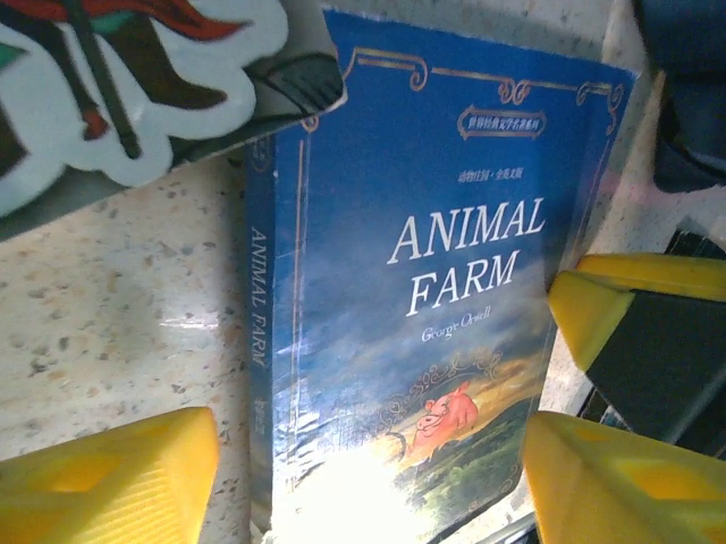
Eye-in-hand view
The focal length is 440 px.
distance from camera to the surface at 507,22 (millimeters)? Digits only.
128

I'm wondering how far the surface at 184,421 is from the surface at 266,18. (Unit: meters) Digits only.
0.071

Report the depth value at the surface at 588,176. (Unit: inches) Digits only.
6.5

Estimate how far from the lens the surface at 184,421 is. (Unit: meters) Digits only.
0.082

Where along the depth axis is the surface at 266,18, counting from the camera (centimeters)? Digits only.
6.8

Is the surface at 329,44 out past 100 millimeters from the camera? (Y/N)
N.

